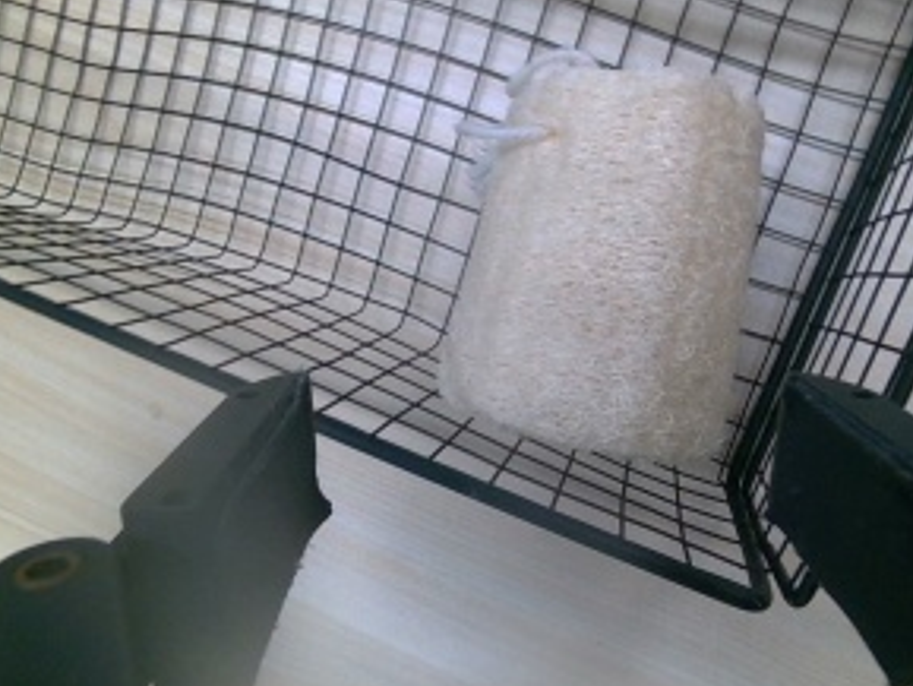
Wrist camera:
Q: Before I do anything, I need to know how wide the loofah sponge is. Roughly is fine.
A: ~59 mm
Q: Distance of the loofah sponge from the lens? Roughly is fine.
A: ~136 mm
